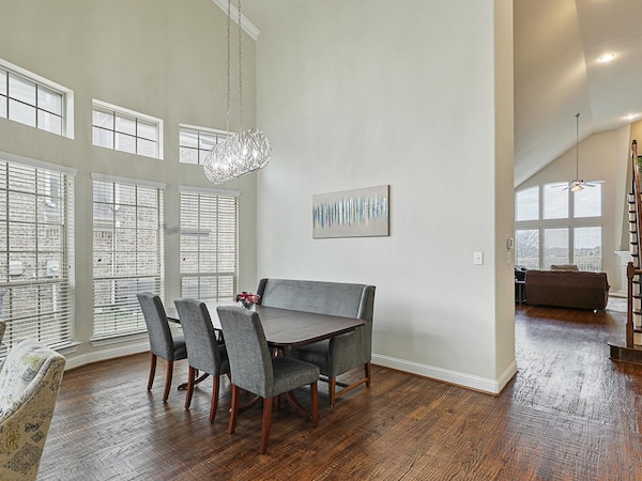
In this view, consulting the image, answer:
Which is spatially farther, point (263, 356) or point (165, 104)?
point (165, 104)

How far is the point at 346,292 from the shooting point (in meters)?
3.70

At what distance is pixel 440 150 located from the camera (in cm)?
372

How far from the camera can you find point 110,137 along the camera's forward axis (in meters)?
4.50

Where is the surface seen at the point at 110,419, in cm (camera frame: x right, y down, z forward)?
(-163, 139, 286)

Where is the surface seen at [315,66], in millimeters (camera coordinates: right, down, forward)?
(-76, -2299, 4934)

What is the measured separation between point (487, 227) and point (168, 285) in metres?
3.92

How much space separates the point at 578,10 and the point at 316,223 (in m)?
4.58

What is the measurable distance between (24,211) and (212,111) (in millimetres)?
2692

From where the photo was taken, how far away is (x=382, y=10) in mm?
4197

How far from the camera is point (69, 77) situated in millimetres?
4016

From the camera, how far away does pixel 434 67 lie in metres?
3.77

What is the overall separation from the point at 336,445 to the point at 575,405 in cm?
211

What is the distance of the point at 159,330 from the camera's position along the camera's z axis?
3212 millimetres

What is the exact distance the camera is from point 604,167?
10.3 meters

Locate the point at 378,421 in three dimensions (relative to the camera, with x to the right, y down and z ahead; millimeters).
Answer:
(437, 1382, 2794)

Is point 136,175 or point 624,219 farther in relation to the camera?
point 624,219

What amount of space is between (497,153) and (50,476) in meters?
4.06

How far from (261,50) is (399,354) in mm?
4895

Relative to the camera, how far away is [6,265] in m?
3.55

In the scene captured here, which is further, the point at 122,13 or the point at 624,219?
the point at 624,219

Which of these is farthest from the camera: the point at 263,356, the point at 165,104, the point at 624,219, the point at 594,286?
the point at 624,219

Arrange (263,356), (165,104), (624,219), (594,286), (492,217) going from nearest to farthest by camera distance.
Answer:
1. (263,356)
2. (492,217)
3. (165,104)
4. (594,286)
5. (624,219)
